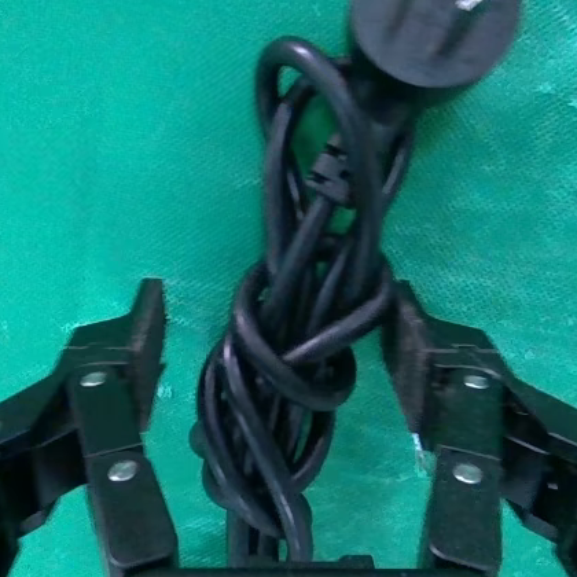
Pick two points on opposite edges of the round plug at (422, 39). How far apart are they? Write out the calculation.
True size ≈ 3.2 cm
Edges: (349, 39), (513, 39)
Size in the image = 513 − 349 = 164 px
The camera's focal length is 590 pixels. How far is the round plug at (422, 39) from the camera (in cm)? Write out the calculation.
Distance from the camera = focal length × true size ÷ size in the image = 590 × 3.2 ÷ 164 = 11.5 cm
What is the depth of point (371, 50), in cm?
12.2
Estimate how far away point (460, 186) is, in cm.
15.8
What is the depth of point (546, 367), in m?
0.165
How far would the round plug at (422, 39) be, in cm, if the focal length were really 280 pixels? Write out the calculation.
Distance from the camera = focal length × true size ÷ size in the image = 280 × 3.2 ÷ 164 = 5.5 cm
